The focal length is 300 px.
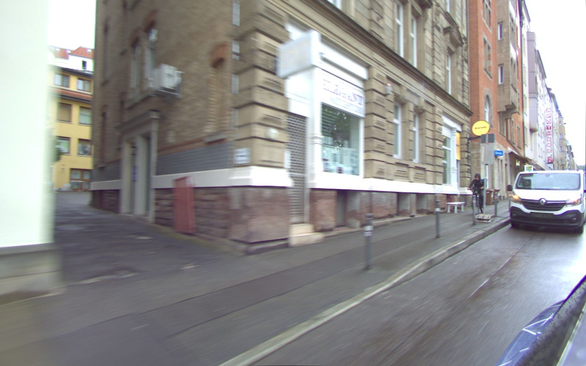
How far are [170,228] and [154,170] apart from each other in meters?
1.93

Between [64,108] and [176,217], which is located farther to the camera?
[64,108]

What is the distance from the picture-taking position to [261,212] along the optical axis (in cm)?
567

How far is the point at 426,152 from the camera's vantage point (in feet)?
40.0

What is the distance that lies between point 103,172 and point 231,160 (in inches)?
372

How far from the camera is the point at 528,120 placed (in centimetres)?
3331

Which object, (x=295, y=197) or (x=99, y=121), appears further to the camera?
(x=99, y=121)

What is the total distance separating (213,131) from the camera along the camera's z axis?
22.7 feet

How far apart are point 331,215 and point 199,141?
11.8 ft

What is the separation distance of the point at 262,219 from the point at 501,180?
2391 centimetres

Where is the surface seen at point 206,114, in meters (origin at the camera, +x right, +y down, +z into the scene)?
(-1.90, -1.44, 7.00)

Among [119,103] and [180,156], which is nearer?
[180,156]

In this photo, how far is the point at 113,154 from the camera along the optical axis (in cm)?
1194

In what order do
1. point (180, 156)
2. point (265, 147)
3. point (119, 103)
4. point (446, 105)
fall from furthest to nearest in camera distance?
point (446, 105)
point (119, 103)
point (180, 156)
point (265, 147)

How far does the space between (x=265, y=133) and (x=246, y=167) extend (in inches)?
29.2

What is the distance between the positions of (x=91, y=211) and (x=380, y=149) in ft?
36.6

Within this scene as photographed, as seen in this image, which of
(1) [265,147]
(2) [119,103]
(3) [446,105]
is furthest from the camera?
(3) [446,105]

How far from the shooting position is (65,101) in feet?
92.8

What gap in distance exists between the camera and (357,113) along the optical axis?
8.84 metres

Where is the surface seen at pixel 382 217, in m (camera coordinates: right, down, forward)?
(2.82, 1.09, 9.12)

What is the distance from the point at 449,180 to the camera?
1513 cm

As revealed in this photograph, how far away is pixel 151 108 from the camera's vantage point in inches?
365

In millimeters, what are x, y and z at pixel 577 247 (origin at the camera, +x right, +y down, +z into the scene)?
(6653, 1506, 6978)
